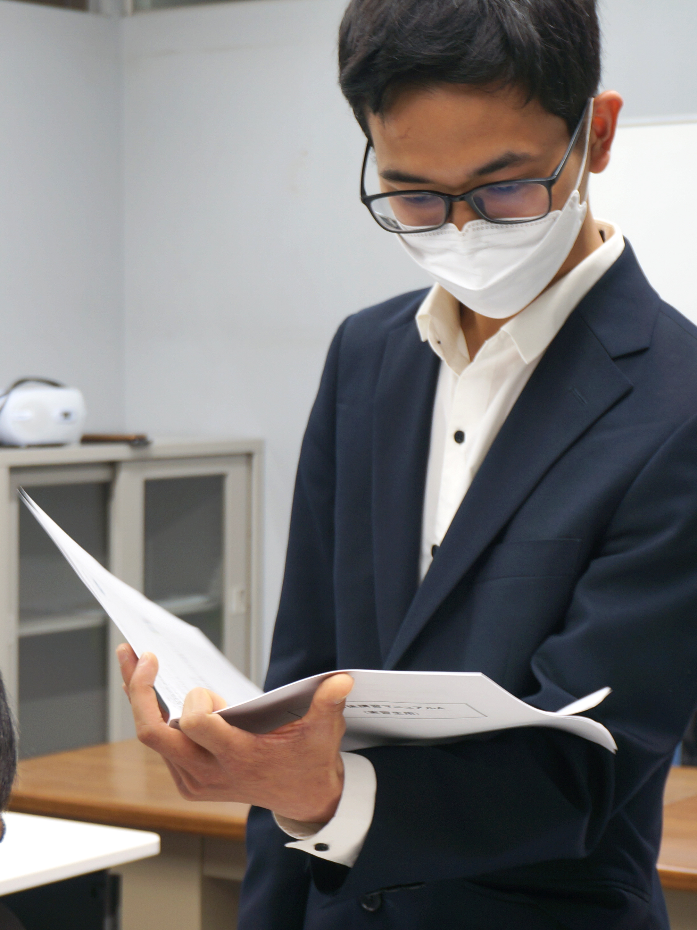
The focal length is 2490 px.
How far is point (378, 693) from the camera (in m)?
1.622
